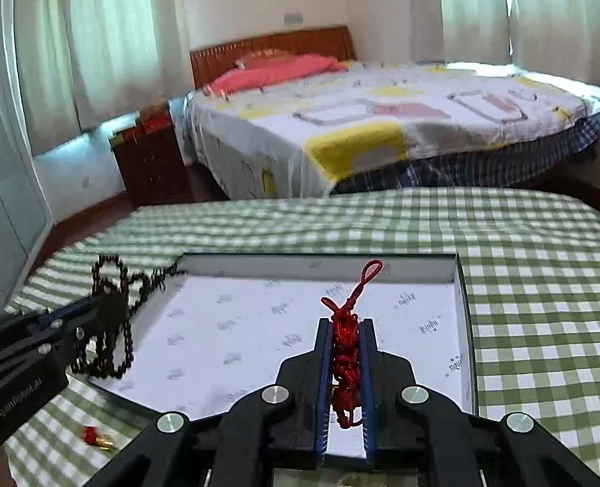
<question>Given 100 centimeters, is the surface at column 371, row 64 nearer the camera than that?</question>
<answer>no</answer>
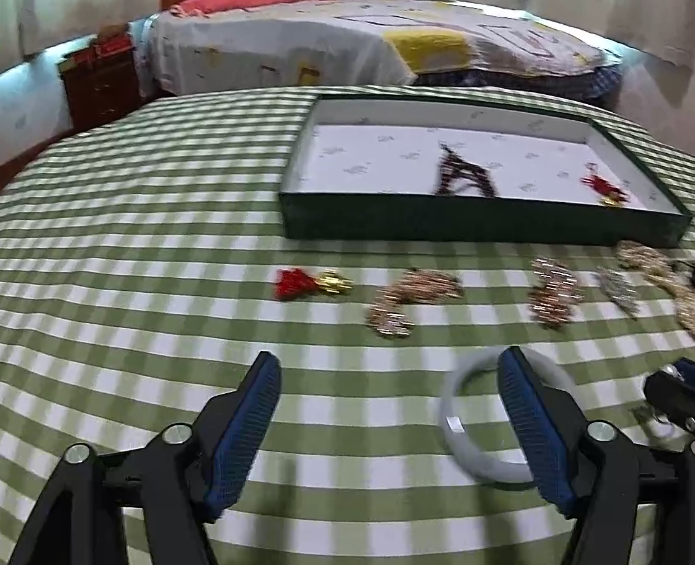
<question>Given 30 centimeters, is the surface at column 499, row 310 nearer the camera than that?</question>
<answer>yes</answer>
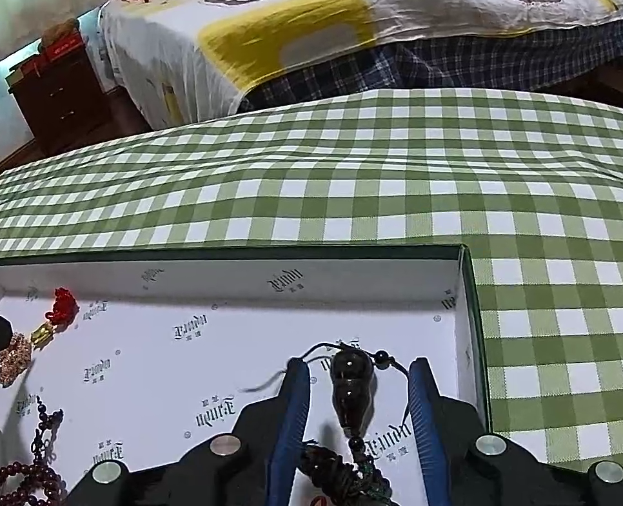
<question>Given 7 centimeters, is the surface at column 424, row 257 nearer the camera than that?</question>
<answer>no</answer>
